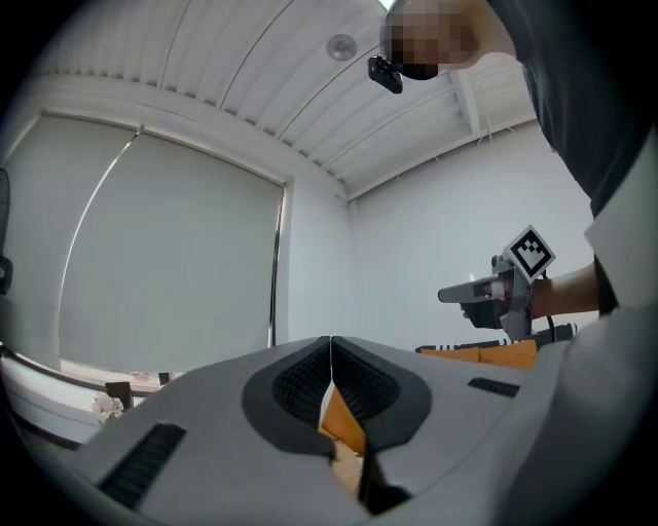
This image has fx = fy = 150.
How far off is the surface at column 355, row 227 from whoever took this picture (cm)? ~208.1 centimetres.
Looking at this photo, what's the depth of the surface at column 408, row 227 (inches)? ~63.8 inches.
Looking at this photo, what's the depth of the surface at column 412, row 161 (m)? ~1.536 metres.
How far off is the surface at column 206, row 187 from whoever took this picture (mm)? ~989 millimetres.
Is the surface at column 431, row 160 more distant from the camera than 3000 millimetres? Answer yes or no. No.
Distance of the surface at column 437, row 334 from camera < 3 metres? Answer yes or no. Yes.
